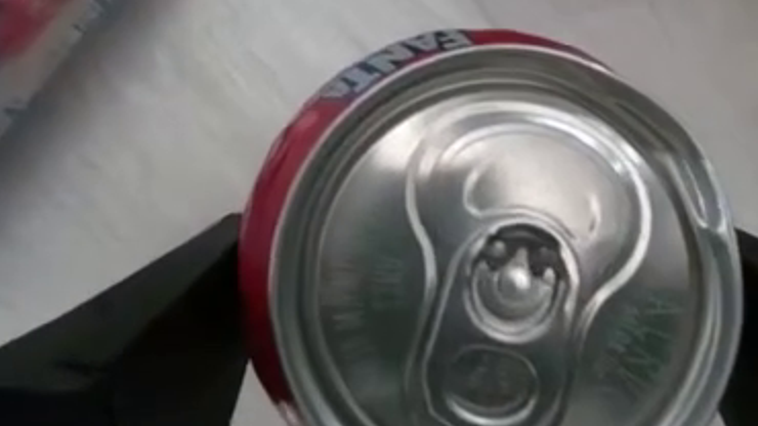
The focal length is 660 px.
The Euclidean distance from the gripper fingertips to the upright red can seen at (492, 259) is 3cm.
